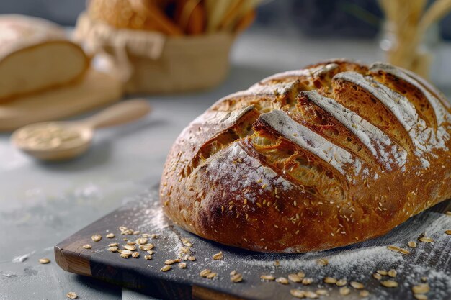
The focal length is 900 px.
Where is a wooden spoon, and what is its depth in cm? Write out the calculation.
Position in the image: (74, 132)
Endpoints: (19, 148), (149, 106)
Apparent span = sqrt((149 - 19)^2 + (148 - 106)^2) = 137 px
True span ≈ 17.2 cm
Distance = focal length * true span / apparent span = 900 * 17.2 / 137 = 113.0 cm
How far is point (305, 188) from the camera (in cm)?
83.6
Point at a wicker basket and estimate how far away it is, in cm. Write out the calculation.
Position in the image: (158, 57)
Endpoints: (75, 37), (228, 70)
Apparent span = sqrt((228 - 75)^2 + (70 - 37)^2) = 157 px
True span ≈ 22.4 cm
Distance = focal length * true span / apparent span = 900 * 22.4 / 157 = 128.4 cm
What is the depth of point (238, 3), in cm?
124.7
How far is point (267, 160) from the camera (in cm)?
84.7
